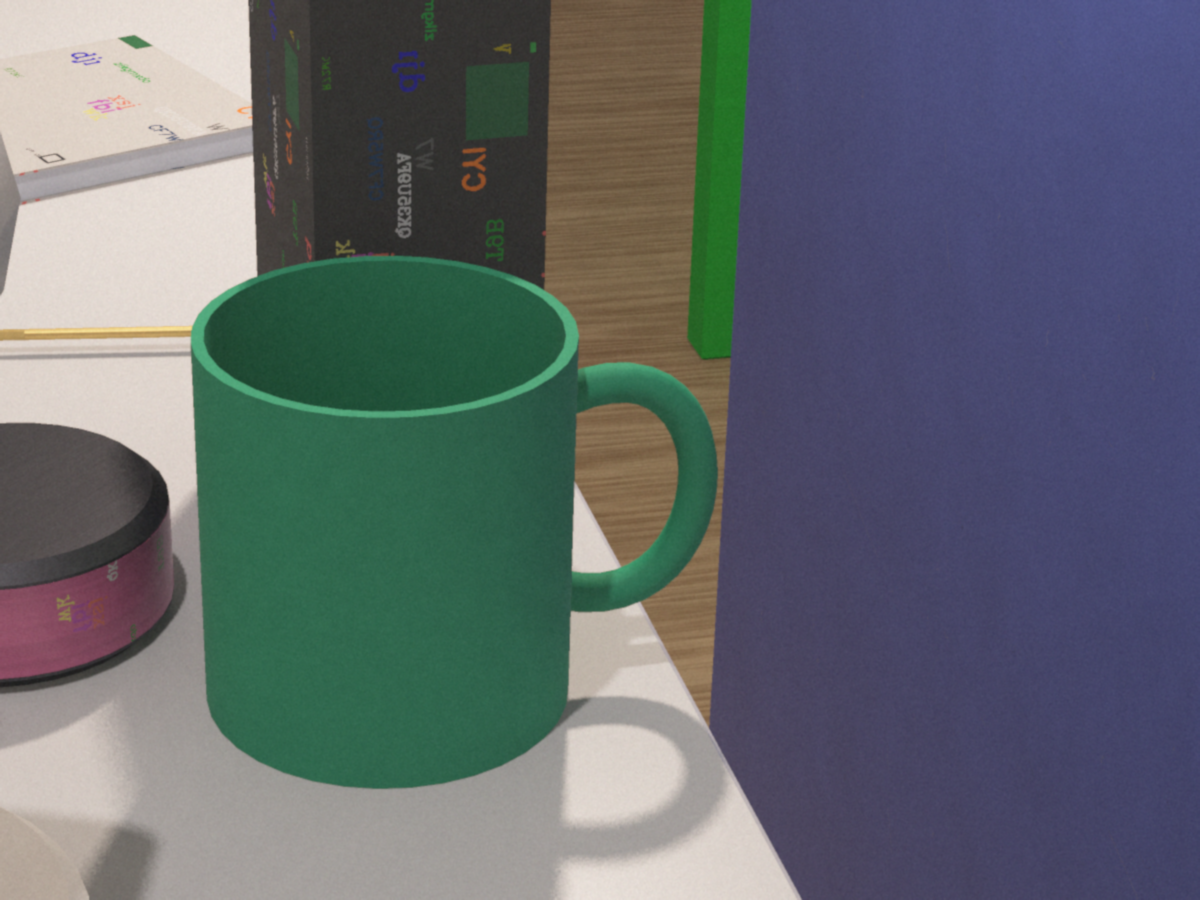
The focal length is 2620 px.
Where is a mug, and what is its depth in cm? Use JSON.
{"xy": [405, 523], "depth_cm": 58.4}
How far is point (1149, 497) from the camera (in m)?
1.015
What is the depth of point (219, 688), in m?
0.628
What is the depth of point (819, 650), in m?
1.423
